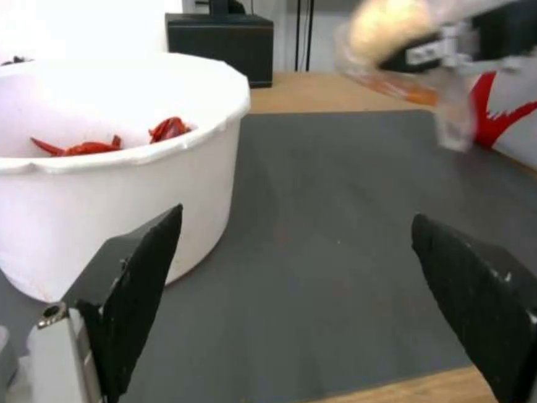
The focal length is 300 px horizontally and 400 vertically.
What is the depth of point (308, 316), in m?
0.21
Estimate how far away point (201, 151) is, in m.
0.20
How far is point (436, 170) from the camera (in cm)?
38.2
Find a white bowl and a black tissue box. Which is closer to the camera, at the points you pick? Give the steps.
White bowl: pixel (47, 211), depth ≈ 17.6 cm
Black tissue box: pixel (236, 39), depth ≈ 57.6 cm
Depths: 17.6 < 57.6
Closer to the camera: white bowl
